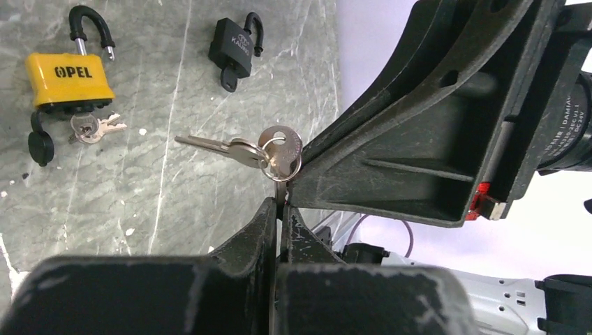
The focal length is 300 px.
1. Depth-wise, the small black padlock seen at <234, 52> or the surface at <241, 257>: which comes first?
surface at <241, 257>
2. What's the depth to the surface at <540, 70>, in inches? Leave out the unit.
4.7
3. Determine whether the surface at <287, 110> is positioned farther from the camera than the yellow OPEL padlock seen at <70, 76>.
Yes.
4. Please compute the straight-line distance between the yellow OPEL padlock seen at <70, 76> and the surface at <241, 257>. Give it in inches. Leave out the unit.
8.6
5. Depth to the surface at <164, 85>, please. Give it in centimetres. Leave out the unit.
30.6
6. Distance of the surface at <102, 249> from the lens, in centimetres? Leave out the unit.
26.0
